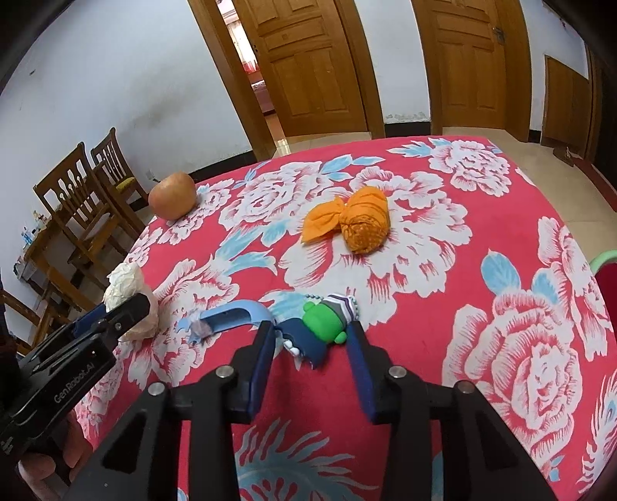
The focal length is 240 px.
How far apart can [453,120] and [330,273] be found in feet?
6.784

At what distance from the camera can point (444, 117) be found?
1.381 metres

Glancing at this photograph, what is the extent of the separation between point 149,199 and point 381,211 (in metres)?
0.298

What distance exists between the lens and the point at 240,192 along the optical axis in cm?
28.4

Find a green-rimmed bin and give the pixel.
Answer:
(604,262)

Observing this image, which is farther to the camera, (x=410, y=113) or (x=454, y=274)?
(x=410, y=113)

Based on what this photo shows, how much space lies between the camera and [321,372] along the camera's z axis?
0.397 feet

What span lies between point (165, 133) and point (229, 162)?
0.655 metres

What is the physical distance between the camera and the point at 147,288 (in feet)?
0.516

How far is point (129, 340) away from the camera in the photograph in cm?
15.6

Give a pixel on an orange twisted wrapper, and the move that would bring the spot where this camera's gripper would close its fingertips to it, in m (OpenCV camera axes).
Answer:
(355, 220), offset (0.030, -0.069, 0.027)

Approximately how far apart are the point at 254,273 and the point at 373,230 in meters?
0.096

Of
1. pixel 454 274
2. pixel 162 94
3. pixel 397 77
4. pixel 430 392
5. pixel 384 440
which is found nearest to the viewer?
pixel 430 392

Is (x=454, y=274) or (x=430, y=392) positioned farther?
(x=454, y=274)

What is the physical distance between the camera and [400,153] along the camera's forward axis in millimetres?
245

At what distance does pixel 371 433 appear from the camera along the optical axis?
0.304 feet

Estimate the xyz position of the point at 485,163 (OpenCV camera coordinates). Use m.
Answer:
(0.202, -0.119, 0.197)

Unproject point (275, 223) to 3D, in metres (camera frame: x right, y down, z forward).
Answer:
(-0.032, -0.041, 0.215)

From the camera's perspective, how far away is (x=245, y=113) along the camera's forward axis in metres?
1.379
